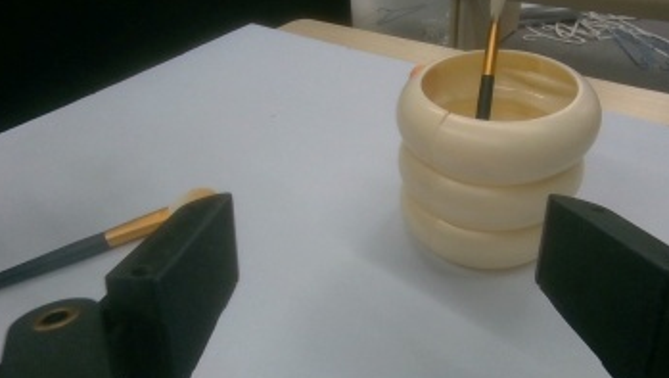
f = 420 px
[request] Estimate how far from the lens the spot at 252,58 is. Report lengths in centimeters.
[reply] about 52.9 cm
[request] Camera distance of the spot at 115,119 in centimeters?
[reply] about 44.9 cm
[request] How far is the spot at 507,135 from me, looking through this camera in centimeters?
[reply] about 18.6 cm
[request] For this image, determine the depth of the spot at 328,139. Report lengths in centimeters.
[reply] about 37.5 cm
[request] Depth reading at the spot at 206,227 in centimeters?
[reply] about 8.1 cm
